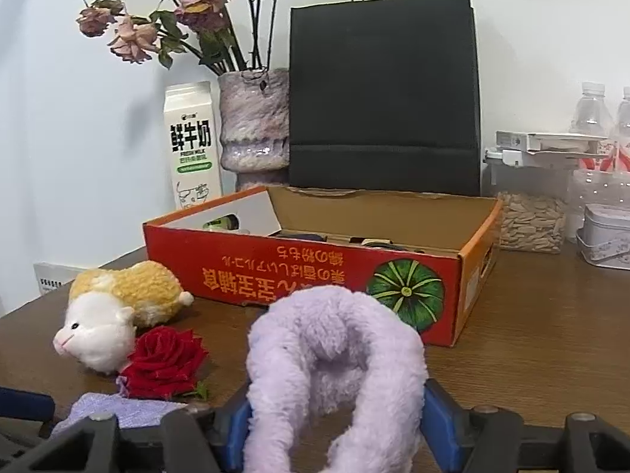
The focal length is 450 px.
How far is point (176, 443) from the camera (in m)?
0.08
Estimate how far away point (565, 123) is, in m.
0.54
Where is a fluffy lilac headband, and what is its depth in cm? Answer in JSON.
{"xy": [336, 391], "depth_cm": 14.3}
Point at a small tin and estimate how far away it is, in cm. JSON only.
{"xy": [622, 236], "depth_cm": 44.2}
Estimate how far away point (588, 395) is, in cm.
24.9
